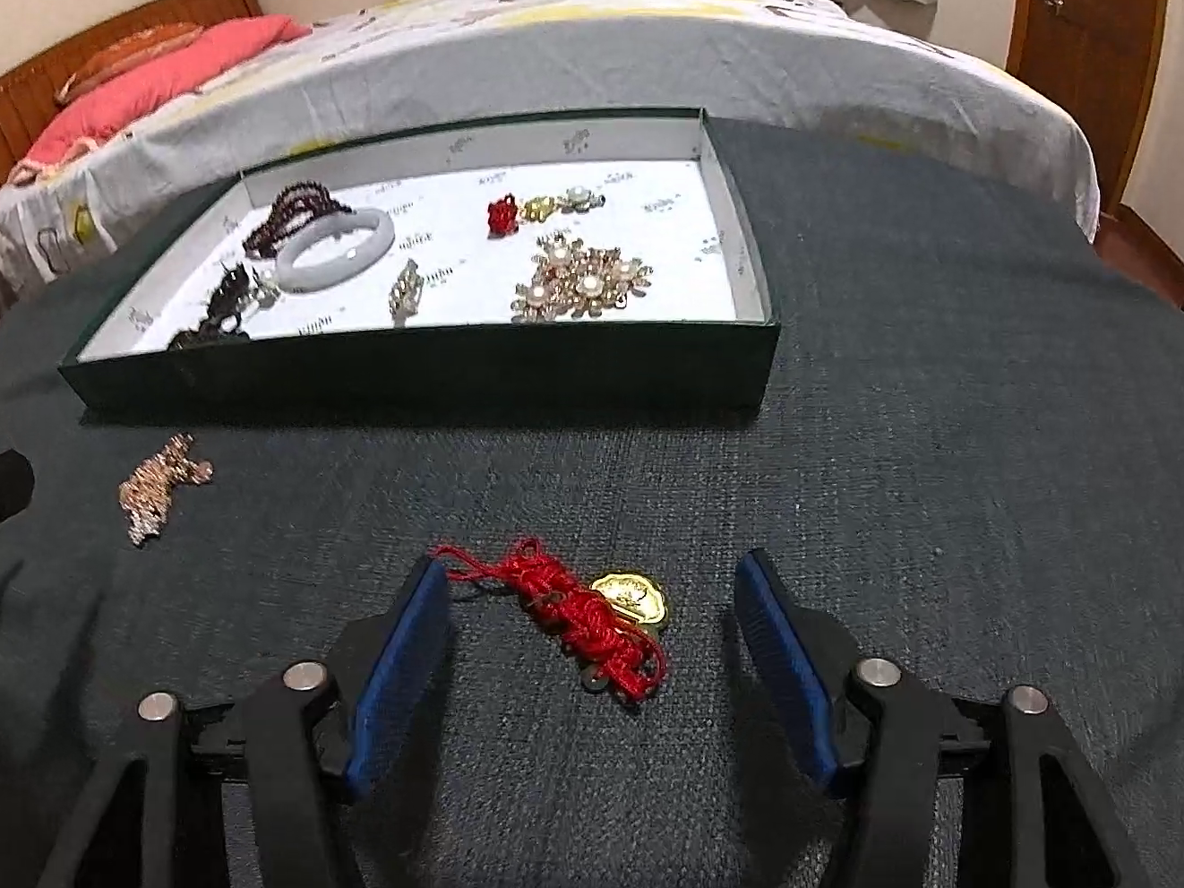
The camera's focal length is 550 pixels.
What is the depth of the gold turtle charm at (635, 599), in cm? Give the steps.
Real size ≈ 1.8 cm
Opposite edges: (610, 574), (662, 626)
Apparent size = √((662 − 610)² + (626 − 574)²) = 74 px
Distance from the camera = focal length × real size ÷ apparent size = 550 × 1.8 ÷ 74 = 13.4 cm
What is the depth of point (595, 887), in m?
0.088
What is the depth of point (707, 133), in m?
0.267
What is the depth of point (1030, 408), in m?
0.164
